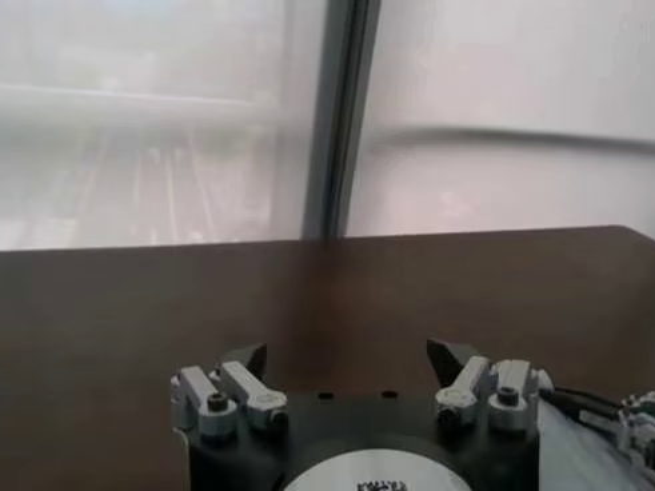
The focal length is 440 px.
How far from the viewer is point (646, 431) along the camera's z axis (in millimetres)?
342

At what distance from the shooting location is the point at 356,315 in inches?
21.67

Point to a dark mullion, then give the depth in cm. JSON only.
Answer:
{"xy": [334, 120], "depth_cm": 83.4}

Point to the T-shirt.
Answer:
(567,456)

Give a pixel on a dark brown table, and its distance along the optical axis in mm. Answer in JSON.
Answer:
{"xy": [104, 320], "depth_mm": 486}

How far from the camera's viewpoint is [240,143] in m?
0.80

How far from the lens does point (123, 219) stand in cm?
78.8

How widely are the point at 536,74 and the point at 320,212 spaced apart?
561mm

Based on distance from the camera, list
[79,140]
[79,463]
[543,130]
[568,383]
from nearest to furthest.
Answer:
1. [79,463]
2. [568,383]
3. [79,140]
4. [543,130]

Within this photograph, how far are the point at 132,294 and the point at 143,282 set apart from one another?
0.089 ft

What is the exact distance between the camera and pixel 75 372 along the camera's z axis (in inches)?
16.43

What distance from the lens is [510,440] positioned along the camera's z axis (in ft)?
0.50

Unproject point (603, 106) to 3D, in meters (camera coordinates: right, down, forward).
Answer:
(0.667, -0.336, 1.043)

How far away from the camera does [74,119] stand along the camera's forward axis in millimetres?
693

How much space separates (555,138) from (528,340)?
0.69 meters

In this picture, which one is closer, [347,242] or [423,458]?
[423,458]

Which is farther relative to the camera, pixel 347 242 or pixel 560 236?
pixel 560 236

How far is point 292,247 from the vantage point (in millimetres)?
676

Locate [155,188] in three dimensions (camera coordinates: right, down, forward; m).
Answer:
(-0.306, -0.101, 0.784)

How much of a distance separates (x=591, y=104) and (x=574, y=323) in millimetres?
687
